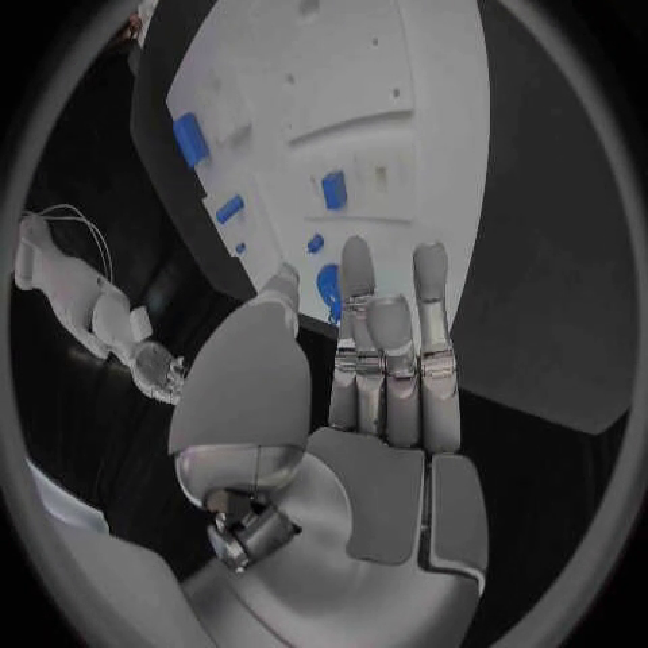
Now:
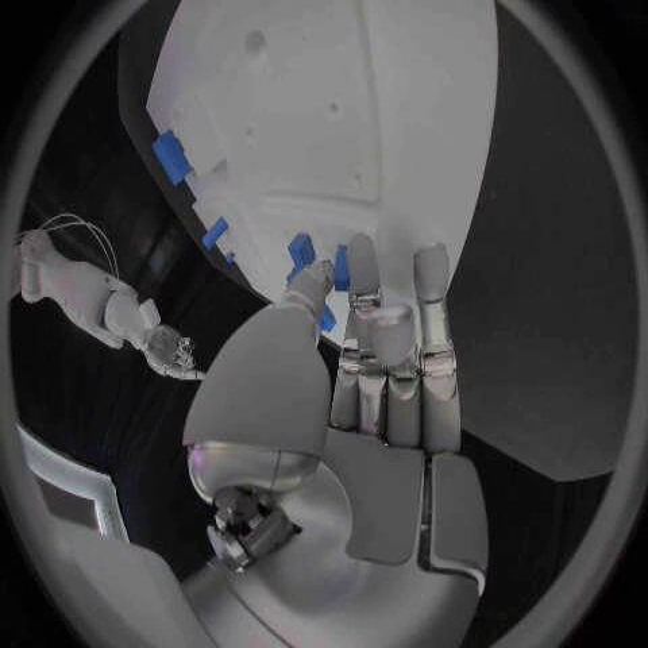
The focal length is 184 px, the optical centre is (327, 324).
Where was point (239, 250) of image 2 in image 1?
[252, 239]
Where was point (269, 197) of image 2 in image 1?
[298, 149]
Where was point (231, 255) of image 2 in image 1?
[241, 248]
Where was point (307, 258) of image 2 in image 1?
[343, 190]
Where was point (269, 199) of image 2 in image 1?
[298, 149]
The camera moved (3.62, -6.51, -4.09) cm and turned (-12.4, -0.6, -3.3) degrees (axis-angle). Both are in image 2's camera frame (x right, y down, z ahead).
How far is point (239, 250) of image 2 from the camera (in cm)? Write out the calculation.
Match in image 1: (252, 239)
Lens distortion: too large to triangulate
Depth ≈ 26.6 cm
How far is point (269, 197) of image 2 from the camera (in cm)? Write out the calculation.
Match in image 1: (298, 149)
Lens distortion: too large to triangulate
Depth ≈ 14.9 cm
